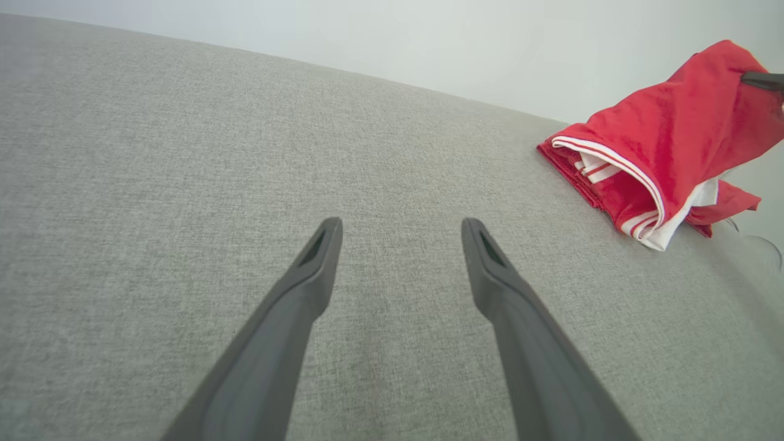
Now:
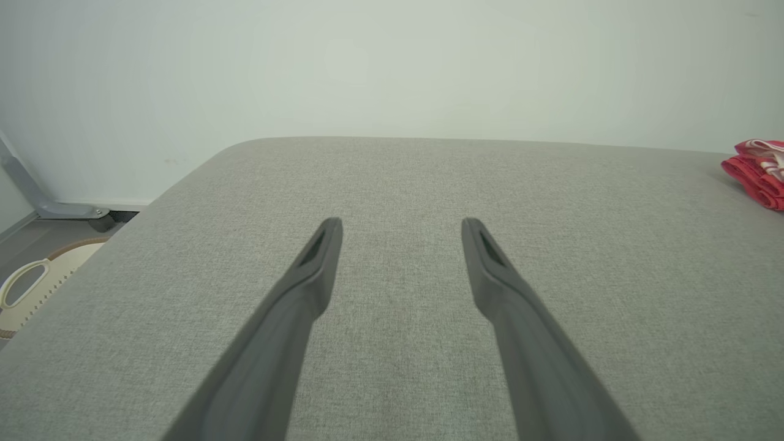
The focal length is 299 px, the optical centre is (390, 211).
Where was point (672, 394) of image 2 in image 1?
out of view
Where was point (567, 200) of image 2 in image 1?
[423, 175]
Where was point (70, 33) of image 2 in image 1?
out of view
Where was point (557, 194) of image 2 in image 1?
[411, 163]
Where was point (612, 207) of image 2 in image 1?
[480, 189]
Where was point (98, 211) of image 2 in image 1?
out of view
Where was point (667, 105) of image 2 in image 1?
[543, 68]
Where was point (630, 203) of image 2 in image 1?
[502, 184]
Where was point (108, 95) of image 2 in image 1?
out of view
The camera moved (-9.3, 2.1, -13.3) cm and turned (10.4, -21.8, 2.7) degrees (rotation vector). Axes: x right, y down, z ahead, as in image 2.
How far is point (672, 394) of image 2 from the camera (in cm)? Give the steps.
In image 1: out of view, so can't triangulate
Estimated depth ≈ 18.7 cm
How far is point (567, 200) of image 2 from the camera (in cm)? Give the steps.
In image 1: (423, 175)
Lens distortion: small
Corrected for the turn = (423, 175) rotated by (-10.4, 21.8, -2.7) degrees = (549, 224)
Parallax in y = 224 − 200 = 24 px
Pixels from centre = 224 − 211 = 13 px
Depth = (focal length × move down − pixels from centre × move ahead) / parallax = (299 × 2.1 − 13 × (-13.3)) / 24 = (627.9 − (-172.9)) / 24 = 800.8 / 24 = 33.4 cm
